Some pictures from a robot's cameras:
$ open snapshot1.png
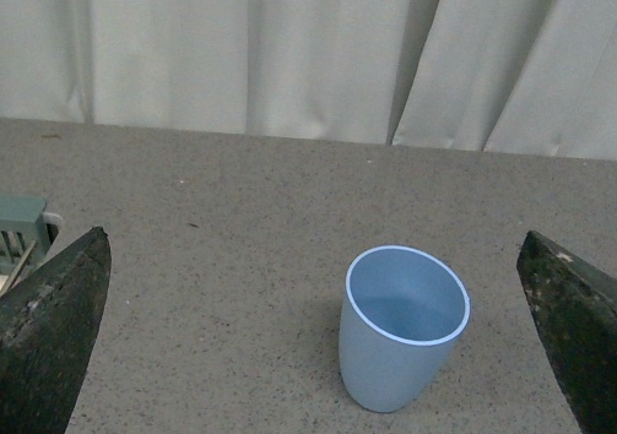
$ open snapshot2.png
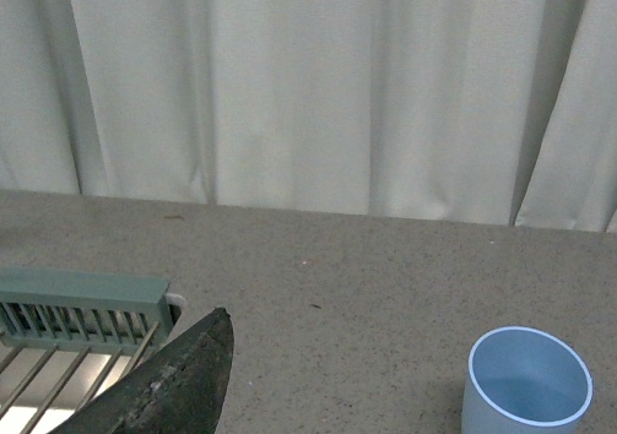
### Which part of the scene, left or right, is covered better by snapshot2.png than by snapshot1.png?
Left.

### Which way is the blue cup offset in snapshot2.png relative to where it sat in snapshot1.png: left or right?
Right.

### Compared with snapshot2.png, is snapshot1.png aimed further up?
No.

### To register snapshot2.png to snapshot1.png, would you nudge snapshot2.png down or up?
Up.

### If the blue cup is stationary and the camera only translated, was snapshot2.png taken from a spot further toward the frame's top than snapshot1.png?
Yes.

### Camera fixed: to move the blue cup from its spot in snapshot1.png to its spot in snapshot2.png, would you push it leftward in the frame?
No.

